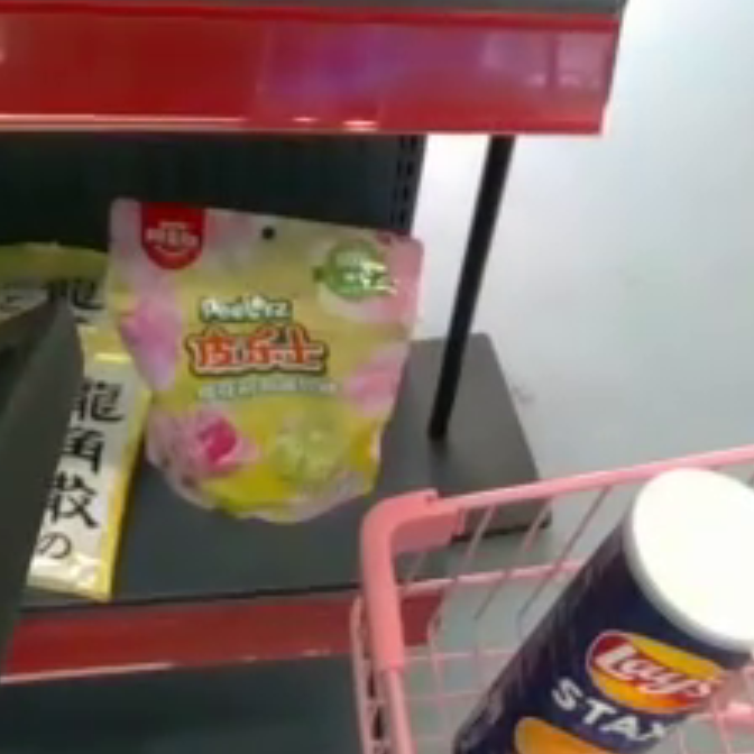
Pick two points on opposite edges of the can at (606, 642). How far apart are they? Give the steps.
Physical span: about 6.1 cm
Opposite edges: (556, 603), (694, 712)
Span in the image = sqrt((694 - 556)^2 + (712 - 603)^2) = 176 px
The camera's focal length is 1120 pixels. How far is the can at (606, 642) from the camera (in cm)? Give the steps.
Distance = focal length * physical span / span in the image = 1120 * 6.1 / 176 = 38.8 cm
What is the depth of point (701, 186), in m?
1.853
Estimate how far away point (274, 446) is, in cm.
65.1
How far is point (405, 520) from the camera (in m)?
0.460
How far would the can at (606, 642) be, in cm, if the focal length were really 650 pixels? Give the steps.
Distance = focal length * physical span / span in the image = 650 * 6.1 / 176 = 22.5 cm
